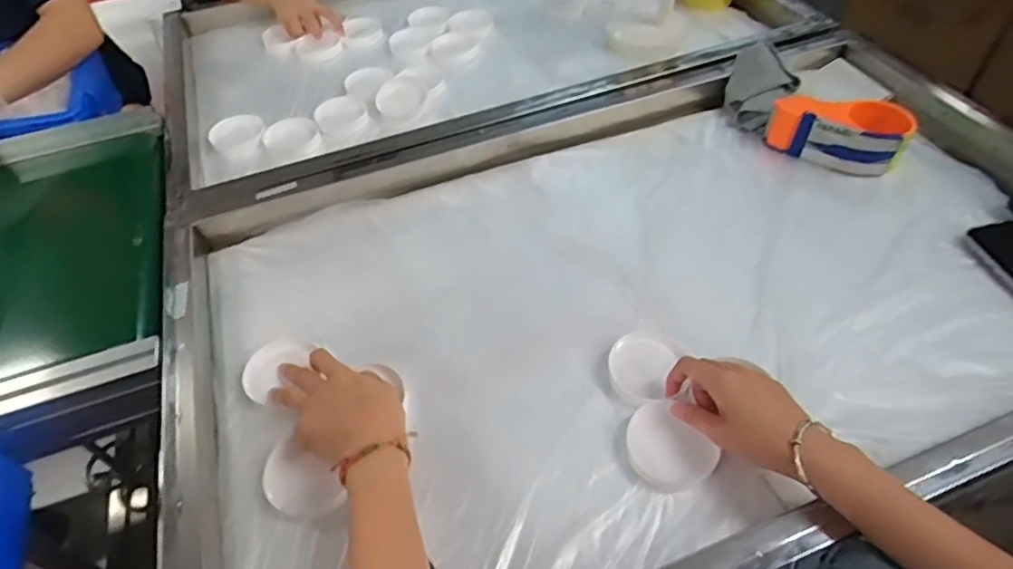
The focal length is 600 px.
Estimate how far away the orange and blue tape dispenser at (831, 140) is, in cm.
76.6
